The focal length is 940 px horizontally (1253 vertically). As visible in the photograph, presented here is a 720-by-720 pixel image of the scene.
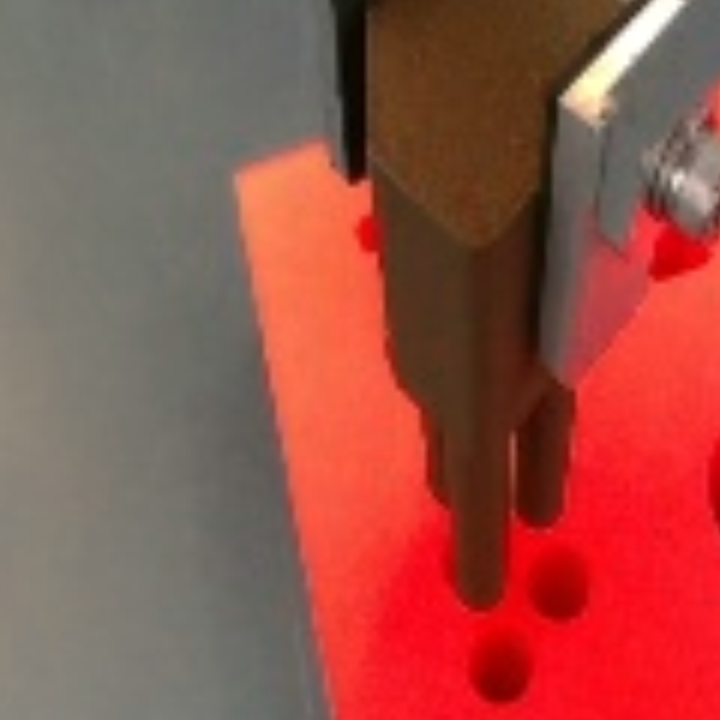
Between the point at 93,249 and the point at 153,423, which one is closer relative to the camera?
the point at 153,423

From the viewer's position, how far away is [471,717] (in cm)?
19.9

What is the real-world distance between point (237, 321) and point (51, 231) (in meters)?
0.079

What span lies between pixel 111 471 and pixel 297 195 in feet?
0.294

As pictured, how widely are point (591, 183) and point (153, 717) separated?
0.194 meters

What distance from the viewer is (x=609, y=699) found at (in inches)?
7.74

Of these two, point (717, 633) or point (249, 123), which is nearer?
point (717, 633)

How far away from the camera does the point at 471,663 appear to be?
209 mm

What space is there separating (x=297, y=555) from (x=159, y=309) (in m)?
0.088

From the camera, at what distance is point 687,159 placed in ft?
0.347

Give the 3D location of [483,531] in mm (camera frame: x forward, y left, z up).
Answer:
(169, -23, -24)

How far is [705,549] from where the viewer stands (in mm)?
209

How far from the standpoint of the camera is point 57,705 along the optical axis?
266mm

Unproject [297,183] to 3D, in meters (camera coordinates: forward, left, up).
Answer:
(0.274, 0.018, 0.038)

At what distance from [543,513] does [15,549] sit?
0.570 ft

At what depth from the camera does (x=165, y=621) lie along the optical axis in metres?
0.273

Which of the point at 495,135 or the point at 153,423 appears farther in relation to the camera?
the point at 153,423

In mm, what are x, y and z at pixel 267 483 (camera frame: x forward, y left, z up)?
(290, 28, -29)

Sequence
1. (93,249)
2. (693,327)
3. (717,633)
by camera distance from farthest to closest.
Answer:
1. (93,249)
2. (693,327)
3. (717,633)

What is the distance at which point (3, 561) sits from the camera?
11.37 inches

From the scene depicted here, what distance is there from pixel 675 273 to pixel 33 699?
20.5cm

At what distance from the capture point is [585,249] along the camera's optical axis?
0.394 ft

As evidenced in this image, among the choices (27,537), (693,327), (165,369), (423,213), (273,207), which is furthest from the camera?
(165,369)
